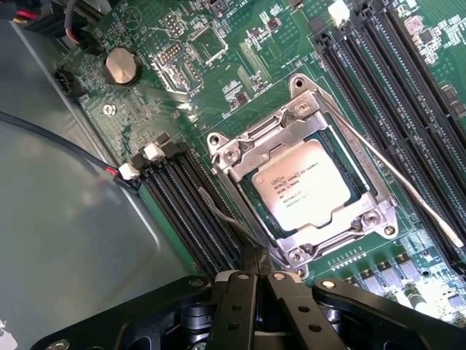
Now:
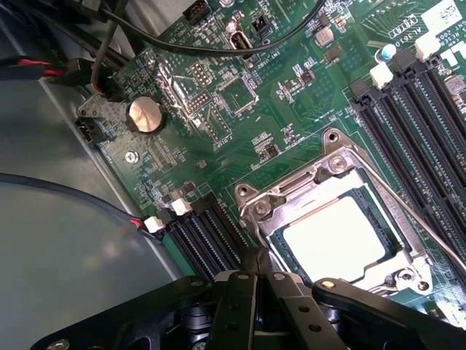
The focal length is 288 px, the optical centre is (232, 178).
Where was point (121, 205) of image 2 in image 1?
[98, 156]
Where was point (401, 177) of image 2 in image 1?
[366, 121]
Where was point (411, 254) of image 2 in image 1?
[377, 197]
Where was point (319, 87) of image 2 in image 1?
[285, 34]
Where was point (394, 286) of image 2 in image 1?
[361, 230]
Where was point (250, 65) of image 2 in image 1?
[220, 15]
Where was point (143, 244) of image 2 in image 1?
[120, 194]
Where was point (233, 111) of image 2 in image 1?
[204, 60]
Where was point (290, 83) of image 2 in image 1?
[257, 30]
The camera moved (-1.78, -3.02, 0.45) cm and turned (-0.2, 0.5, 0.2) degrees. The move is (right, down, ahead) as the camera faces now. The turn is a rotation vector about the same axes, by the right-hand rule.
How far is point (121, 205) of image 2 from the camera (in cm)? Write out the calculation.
Same point in image 1: (98, 156)
Lens distortion: small
Corrected for the turn = (98, 156) rotated by (0.2, -0.5, -0.2) degrees = (95, 155)
Disparity in y = 155 − 205 = -50 px
Pixels from centre = 155 − 178 = -23 px
Depth = (focal length × move down − pixels from centre × move ahead) ÷ disparity = (288 × (-3.02) − (-23) × 0.45) ÷ (-50) = (-869.76 − (-10.35)) ÷ (-50) = -859.41 ÷ (-50) = 17.2 cm
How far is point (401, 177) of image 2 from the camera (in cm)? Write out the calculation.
Same point in image 1: (366, 121)
Lens distortion: small
Corrected for the turn = (366, 121) rotated by (0.2, -0.5, -0.2) degrees = (363, 120)
Disparity in y = 120 − 177 = -57 px
Pixels from centre = 120 − 178 = -58 px
Depth = (focal length × move down − pixels from centre × move ahead) ÷ disparity = (288 × (-3.02) − (-58) × 0.45) ÷ (-57) = (-869.76 − (-26.1)) ÷ (-57) = -843.66 ÷ (-57) = 14.8 cm
